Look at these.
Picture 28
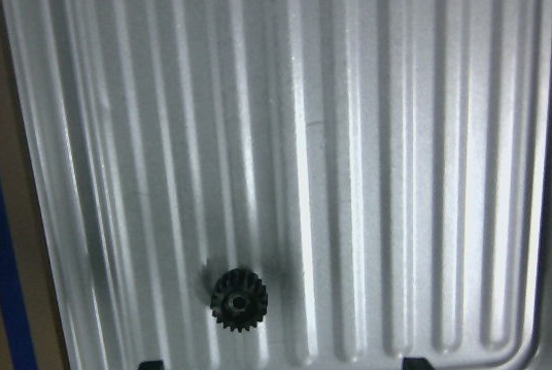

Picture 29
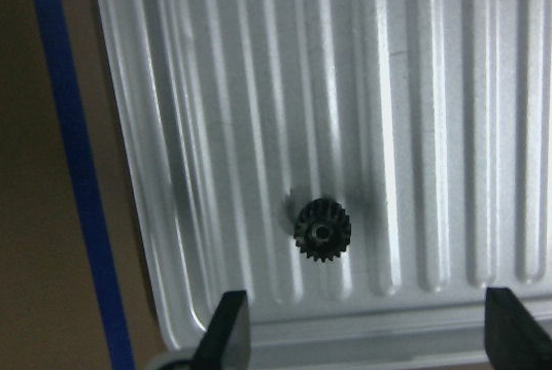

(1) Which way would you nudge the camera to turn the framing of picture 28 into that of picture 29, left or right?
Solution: Left
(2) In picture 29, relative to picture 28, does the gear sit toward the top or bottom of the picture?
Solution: Top
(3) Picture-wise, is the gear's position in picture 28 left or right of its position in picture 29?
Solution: Left
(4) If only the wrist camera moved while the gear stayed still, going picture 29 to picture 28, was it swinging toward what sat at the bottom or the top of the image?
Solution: The top
